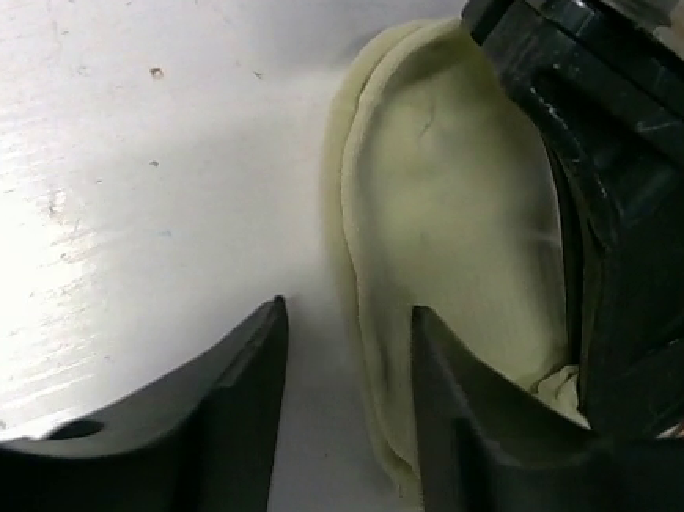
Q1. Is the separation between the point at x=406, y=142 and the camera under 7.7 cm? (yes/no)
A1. No

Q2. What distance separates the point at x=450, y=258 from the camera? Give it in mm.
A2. Roughly 168 mm

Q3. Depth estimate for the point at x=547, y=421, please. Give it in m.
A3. Roughly 0.079 m

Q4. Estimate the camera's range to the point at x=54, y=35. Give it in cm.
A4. Roughly 14.6 cm

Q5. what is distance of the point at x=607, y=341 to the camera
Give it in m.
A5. Roughly 0.138 m

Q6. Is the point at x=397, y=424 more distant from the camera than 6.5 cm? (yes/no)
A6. Yes

